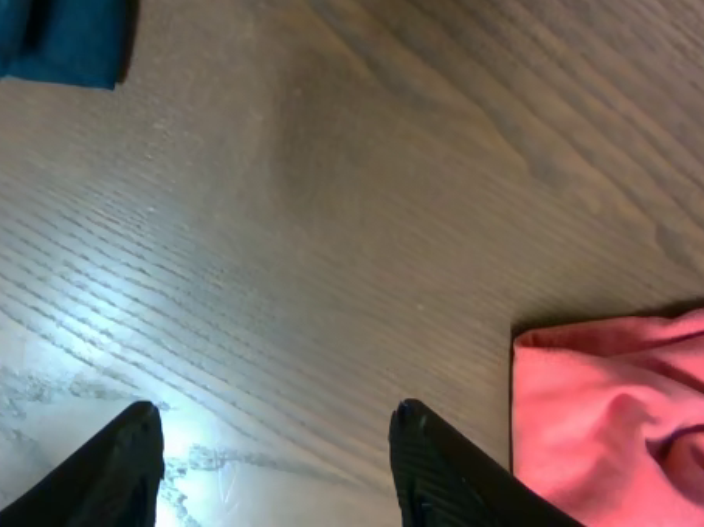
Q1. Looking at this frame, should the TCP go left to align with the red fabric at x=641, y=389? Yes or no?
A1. no

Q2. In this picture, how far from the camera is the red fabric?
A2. 9.7 inches

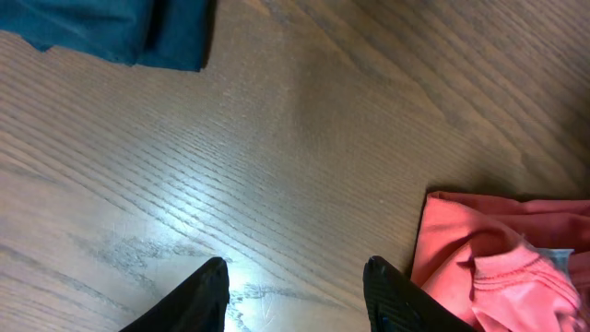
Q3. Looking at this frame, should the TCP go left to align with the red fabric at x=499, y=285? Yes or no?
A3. no

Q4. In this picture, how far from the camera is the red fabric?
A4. 7.9 inches

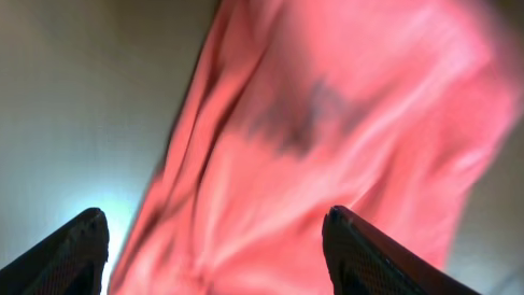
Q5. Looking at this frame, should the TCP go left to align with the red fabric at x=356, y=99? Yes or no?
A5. no

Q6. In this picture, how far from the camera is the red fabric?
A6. 9.6 inches

